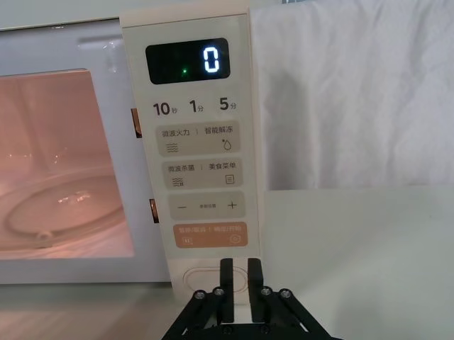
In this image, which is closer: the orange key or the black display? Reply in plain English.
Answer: Checking the orange key against the black display, the one with less depth is the black display.
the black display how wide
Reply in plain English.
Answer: To grasp the black display, the gripper must open about 2.4cm.
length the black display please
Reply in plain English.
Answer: The object referred to as the black display is roughly 5.2cm long.
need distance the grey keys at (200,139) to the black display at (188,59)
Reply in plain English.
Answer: The grey keys and the black display are 5.2cm apart.
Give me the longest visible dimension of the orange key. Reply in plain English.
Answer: In real life, the orange key is about 5.9cm long.
